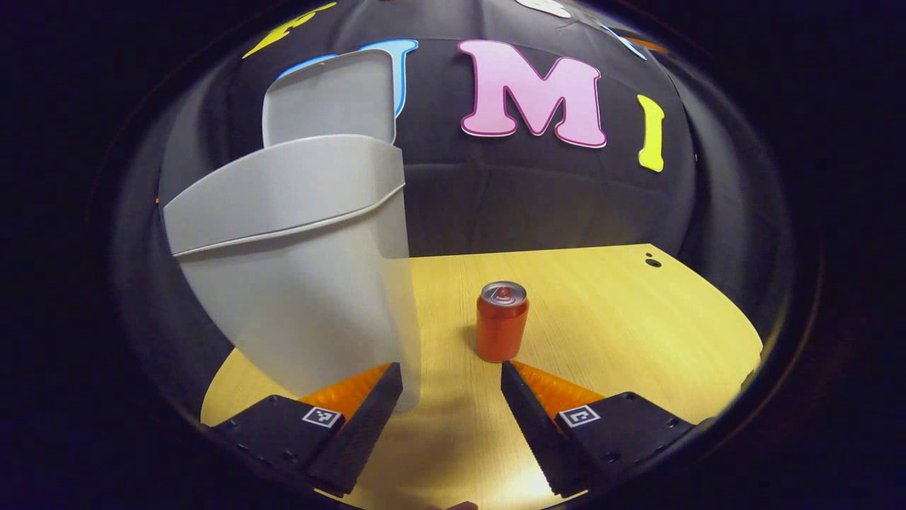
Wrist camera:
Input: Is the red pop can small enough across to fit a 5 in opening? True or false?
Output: True
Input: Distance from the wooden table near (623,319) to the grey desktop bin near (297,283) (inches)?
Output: ~18.8 in
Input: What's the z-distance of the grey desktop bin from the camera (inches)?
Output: ~4.2 in
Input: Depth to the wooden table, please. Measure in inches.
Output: ~12.9 in
